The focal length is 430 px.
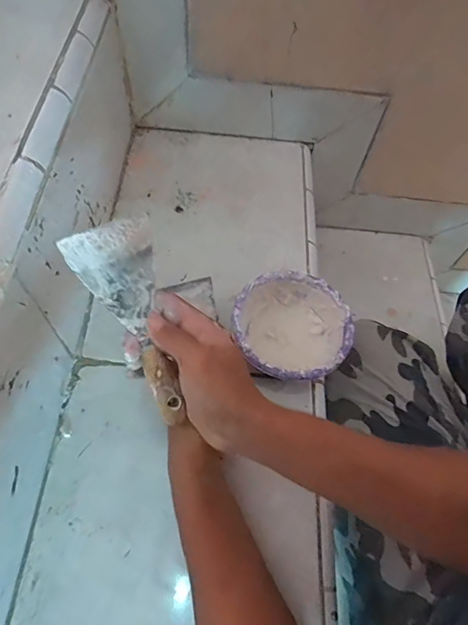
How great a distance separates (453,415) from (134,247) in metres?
0.423

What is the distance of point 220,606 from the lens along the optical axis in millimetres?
337

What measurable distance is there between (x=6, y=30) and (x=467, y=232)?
811mm

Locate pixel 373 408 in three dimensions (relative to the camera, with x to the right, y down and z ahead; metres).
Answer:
(0.163, 0.112, 0.508)

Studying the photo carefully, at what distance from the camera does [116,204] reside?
1.993 feet

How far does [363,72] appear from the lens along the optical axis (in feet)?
1.968

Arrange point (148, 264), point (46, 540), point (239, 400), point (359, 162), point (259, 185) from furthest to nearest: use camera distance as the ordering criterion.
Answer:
point (359, 162) > point (259, 185) > point (46, 540) > point (148, 264) > point (239, 400)

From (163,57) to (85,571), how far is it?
0.611m

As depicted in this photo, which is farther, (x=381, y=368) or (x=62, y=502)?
(x=381, y=368)

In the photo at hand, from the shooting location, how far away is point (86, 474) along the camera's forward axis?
1.398 ft

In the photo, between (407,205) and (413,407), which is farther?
(407,205)

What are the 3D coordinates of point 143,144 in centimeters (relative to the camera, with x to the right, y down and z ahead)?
(-13.7, -25.7, 66.3)

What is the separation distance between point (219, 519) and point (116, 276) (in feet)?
0.748

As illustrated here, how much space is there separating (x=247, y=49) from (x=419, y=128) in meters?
0.295

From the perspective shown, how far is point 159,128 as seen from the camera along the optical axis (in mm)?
676

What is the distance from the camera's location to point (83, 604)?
368mm

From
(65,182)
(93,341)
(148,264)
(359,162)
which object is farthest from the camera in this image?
(359,162)

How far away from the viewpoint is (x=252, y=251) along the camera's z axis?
58.0 centimetres

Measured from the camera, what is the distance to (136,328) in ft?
1.157

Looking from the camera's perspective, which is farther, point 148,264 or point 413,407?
point 413,407

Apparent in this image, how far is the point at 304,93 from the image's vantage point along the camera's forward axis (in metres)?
0.619

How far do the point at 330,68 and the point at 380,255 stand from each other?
14.30 inches

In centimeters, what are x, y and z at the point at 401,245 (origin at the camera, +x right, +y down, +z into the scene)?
(32.9, -13.2, 85.7)
